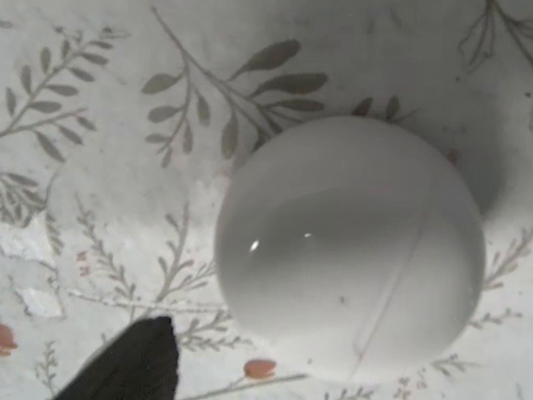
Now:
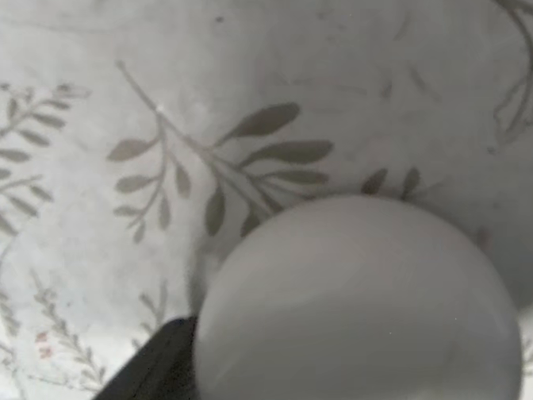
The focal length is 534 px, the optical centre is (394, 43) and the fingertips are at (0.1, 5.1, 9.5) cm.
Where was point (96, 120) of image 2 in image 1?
[133, 58]
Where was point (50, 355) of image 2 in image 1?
[88, 273]
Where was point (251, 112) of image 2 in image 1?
[260, 48]
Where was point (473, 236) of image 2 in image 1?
[446, 154]
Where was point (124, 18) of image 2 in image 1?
out of view
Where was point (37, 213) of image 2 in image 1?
[82, 141]
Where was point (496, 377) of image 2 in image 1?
[461, 252]
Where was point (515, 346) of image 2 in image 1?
[478, 241]
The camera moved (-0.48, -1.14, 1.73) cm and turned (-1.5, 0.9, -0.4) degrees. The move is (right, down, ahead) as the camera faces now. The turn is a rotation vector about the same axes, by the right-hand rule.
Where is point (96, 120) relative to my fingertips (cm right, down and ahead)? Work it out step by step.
Same point in image 1: (133, 58)
Lens distortion: small
Corrected for the turn = (133, 58) rotated by (1.5, -0.9, 0.4) degrees = (123, 42)
Disparity in y = 42 − 120 = -78 px
Pixels from centre = 42 − 43 = -1 px
Depth = (focal length × move down − pixels from centre × move ahead) ÷ disparity = (534 × (-1.14) − (-1) × 1.73) ÷ (-78) = (-608.76 − (-1.73)) ÷ (-78) = -607.03 ÷ (-78) = 7.8 cm
Right of the camera = (x − centre x) × depth ÷ focal length = (96 − 394) × 7.8 ÷ 534 = -4.4 cm
Down from the camera = (y − centre y) × depth ÷ focal length = (120 − 43) × 7.8 ÷ 534 = 1.1 cm
Offset = (right, down, depth) − fingertips = (-4.4, 1.1, 7.8) − (0.1, 5.1, 9.5) = (-4.5, -4.0, -1.7) cm
Between the fingers? no
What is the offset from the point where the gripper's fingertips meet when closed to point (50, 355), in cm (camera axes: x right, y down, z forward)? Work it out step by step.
Same point in image 1: (88, 273)
Lens distortion: small
Corrected for the turn = (88, 273) rotated by (1.5, -0.9, 0.4) degrees = (79, 256)
Disparity in y = 256 − 355 = -99 px
Pixels from centre = 256 − 43 = 213 px
Depth = (focal length × move down − pixels from centre × move ahead) ÷ disparity = (534 × (-1.14) − 213 × 1.73) ÷ (-99) = (-608.76 − 368.49) ÷ (-99) = -977.25 ÷ (-99) = 9.9 cm
Right of the camera ≈ -6.4 cm
Down from the camera ≈ 5.4 cm
Offset = (right, down, depth) − fingertips = (-6.4, 5.4, 9.9) − (0.1, 5.1, 9.5) = (-6.5, 0.3, 0.4) cm
Between the fingers? no
